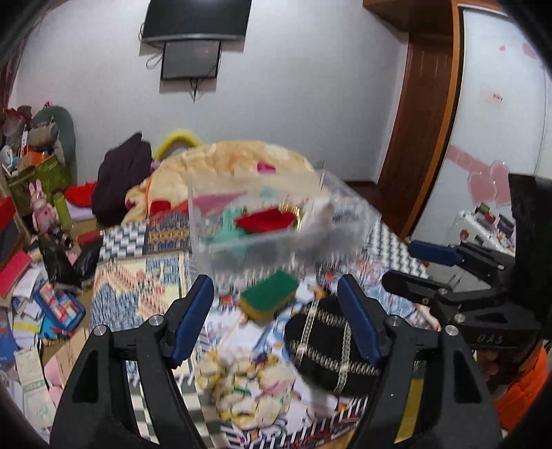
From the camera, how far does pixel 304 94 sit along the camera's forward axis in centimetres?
154.0

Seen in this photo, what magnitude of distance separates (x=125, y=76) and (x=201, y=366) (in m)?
1.703

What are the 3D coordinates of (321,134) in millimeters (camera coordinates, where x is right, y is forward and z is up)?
(416, 1824, 827)

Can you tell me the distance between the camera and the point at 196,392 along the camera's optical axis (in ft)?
0.460

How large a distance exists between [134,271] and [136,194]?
51.1cm

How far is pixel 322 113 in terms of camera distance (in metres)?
1.702

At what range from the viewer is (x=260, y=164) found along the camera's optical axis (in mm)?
863

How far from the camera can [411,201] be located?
191.2cm

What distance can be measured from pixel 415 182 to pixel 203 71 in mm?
2159

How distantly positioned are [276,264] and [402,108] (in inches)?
96.91

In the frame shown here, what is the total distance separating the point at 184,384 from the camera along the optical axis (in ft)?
0.475

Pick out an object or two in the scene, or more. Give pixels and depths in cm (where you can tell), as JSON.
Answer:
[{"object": "yellow quilt", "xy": [242, 162], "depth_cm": 83.6}, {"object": "pale lattice", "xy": [328, 341], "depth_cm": 18.1}, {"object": "dark garment", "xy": [124, 172], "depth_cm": 66.8}, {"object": "clear plastic bin", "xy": [276, 221]}, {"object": "wardrobe", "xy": [427, 104], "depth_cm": 146.9}]

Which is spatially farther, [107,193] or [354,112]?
[354,112]

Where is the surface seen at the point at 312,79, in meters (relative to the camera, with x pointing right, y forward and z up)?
(0.304, 1.474, 1.207)

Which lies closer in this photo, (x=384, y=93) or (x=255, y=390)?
(x=255, y=390)

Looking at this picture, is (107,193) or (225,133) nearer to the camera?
(107,193)

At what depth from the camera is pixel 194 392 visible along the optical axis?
0.459 feet

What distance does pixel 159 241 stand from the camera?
297 mm
